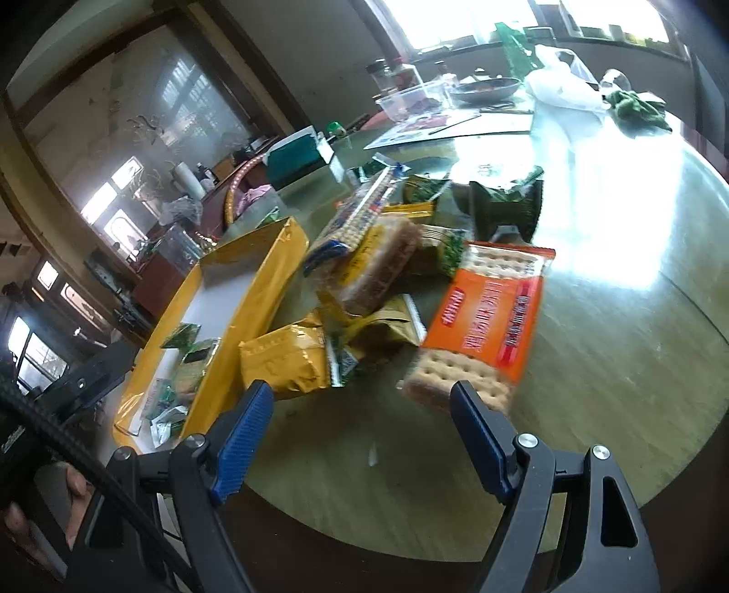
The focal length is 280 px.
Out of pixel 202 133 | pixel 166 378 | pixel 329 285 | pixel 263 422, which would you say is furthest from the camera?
pixel 202 133

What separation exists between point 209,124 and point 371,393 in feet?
5.949

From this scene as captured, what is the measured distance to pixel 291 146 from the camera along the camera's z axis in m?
0.505

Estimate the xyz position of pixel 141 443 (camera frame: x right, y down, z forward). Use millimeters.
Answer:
(-287, 175, 250)

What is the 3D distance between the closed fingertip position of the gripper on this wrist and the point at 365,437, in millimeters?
73

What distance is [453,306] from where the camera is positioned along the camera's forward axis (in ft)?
0.501

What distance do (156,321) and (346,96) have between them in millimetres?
1717

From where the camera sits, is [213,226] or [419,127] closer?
[419,127]

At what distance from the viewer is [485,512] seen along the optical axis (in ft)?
0.375

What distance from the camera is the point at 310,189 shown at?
50.1cm

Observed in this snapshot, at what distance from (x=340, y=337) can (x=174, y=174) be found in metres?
1.484

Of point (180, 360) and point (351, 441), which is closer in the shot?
point (351, 441)

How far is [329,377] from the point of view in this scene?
18.0 centimetres

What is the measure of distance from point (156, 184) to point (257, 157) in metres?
0.598

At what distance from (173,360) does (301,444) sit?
24.7 centimetres

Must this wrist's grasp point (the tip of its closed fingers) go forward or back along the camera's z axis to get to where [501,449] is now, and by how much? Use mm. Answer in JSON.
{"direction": "back", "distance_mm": 60}

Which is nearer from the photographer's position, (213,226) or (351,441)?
(351,441)

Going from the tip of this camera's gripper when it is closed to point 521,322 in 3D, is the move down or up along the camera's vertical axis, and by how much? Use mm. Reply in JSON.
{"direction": "up", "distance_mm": 30}

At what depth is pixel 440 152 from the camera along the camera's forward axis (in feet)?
1.142

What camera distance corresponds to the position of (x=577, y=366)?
13.4cm

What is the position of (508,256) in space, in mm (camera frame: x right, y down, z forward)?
(92, -33, 157)

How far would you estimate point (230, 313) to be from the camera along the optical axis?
1.023ft

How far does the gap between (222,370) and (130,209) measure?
1502 millimetres

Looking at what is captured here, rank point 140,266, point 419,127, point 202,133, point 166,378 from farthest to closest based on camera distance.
point 202,133 → point 140,266 → point 419,127 → point 166,378

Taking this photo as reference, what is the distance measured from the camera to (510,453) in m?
0.067

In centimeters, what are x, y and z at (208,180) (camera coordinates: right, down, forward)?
(-82.1, -68.7, 123.4)

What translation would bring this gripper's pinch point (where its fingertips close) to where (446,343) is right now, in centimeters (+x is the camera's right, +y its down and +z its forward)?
(4.3, -1.8, 1.2)
